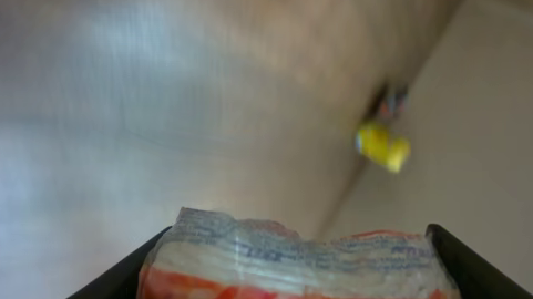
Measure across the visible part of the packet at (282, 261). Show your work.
Physical size ≈ 6.2 cm
Edges: (144, 261), (440, 261)
Apparent size = 440 - 144 = 296 px
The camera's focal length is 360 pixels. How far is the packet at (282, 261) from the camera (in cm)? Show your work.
Depth = focal length * physical size / apparent size = 360 * 6.2 / 296 = 7.5 cm
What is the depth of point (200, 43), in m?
0.220
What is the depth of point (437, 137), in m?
0.732
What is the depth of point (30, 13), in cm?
13.9
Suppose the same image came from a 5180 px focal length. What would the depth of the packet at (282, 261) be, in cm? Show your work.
Depth = focal length * physical size / apparent size = 5180 * 6.2 / 296 = 108.5 cm
